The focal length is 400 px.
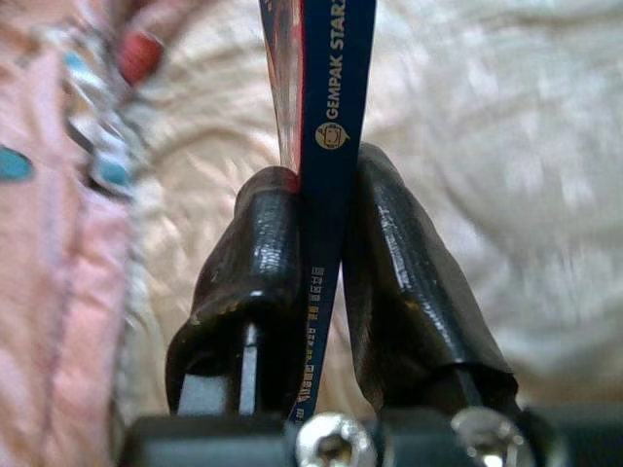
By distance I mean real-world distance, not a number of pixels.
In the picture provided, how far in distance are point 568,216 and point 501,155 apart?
7.1 cm

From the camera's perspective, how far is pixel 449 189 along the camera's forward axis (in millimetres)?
320

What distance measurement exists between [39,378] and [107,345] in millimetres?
52

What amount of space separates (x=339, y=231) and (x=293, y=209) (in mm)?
14

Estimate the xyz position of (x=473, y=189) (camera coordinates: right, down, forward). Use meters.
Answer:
(0.136, -0.033, 0.316)

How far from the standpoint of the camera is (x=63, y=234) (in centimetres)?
33.9

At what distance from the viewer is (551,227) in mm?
288

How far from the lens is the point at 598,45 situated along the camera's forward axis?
35.6cm

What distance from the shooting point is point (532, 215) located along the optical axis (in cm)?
29.5

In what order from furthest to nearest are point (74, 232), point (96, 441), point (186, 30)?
point (186, 30), point (74, 232), point (96, 441)

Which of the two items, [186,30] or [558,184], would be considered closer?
[558,184]

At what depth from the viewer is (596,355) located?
24.8cm

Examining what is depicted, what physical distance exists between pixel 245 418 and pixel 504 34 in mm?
453

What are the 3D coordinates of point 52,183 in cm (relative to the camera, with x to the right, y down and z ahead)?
(-23.5, -4.3, 35.8)

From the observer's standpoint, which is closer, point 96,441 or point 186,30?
point 96,441

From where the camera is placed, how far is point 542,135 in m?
0.324

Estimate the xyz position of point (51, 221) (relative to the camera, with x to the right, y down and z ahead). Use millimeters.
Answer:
(-226, -7, 344)

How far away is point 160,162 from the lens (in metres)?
0.412

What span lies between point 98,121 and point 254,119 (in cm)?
15.3

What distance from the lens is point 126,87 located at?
44.9 centimetres

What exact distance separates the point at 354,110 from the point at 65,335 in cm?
32.5

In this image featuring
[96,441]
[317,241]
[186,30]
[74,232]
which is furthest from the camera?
[186,30]

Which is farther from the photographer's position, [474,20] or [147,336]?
[474,20]
